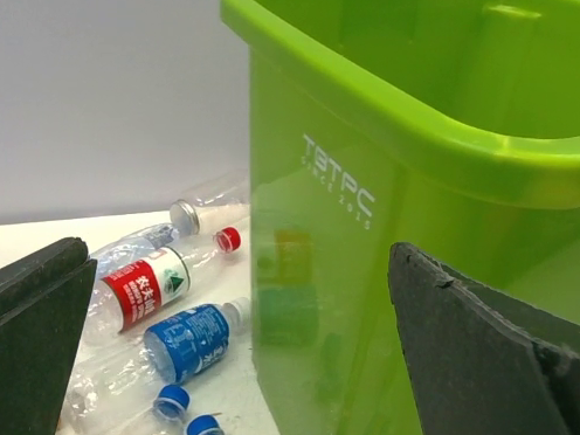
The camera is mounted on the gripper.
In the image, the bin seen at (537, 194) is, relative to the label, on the right.
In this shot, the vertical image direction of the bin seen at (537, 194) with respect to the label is up.
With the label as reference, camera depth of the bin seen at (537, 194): closer.
